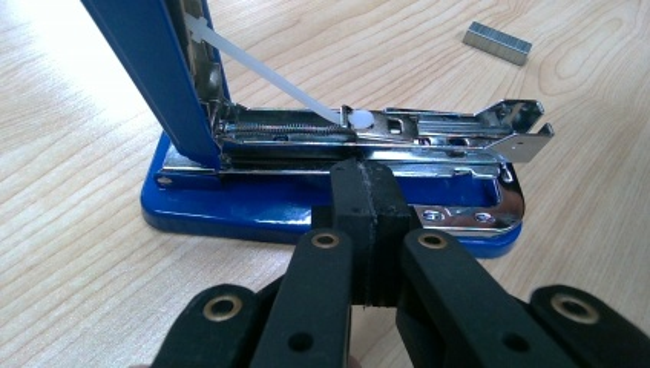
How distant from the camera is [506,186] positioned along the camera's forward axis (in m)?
0.118

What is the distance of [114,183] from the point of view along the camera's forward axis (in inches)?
4.82

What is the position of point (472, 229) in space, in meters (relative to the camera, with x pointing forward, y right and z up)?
(0.108, 0.048, -0.015)

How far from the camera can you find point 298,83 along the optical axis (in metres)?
0.163

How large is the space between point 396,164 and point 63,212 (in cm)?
11.5

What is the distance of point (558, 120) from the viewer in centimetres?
16.6

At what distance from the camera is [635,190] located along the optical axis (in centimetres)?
14.4

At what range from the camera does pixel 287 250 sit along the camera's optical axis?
11.4 cm

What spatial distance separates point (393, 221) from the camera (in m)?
0.067

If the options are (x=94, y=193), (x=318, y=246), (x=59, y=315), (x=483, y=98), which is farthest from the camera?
(x=483, y=98)

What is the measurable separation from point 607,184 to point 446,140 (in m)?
0.093

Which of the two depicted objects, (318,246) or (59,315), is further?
(59,315)

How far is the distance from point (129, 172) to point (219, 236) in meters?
0.046

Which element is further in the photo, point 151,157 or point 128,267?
point 151,157

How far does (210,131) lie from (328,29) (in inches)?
4.99

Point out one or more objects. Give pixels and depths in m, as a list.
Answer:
- glossy blue metal stapler [275,201]: 0.112 m
- pale wooden table [77,253]: 0.107 m

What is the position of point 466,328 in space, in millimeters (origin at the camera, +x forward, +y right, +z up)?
(45, 19, -19)

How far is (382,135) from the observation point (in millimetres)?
106
